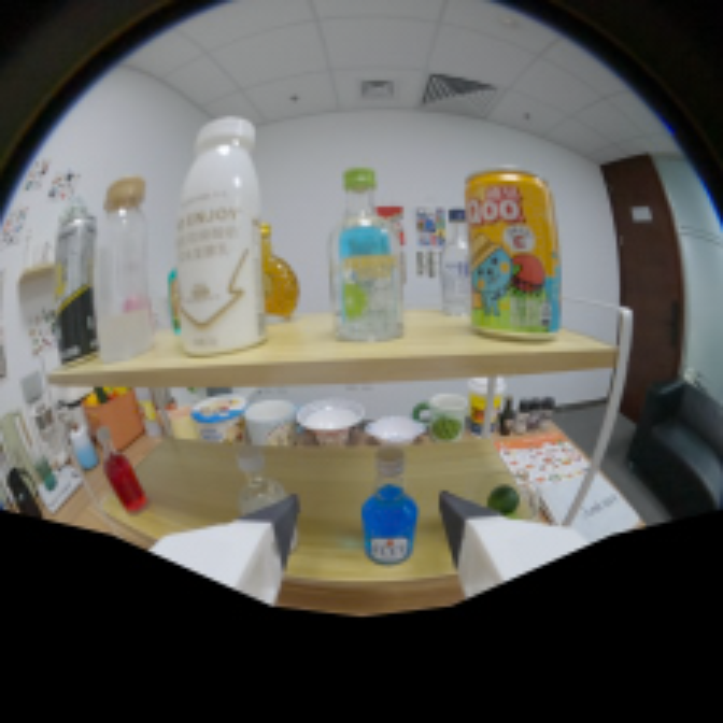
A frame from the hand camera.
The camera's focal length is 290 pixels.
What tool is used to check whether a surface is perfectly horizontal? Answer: A spirit level
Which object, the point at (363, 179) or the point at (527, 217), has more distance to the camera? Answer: the point at (363, 179)
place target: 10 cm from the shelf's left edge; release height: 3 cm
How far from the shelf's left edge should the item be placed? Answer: It should be placed 10 cm from the shelf's left edge.
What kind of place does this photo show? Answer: It shows an indoor room with white walls and a tiled ceiling.
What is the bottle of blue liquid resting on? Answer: The bottle of blue liquid is on the lower wooden shelf.
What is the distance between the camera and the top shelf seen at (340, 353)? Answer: approx. 12.5 cm
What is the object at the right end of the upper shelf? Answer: A colorful drink can
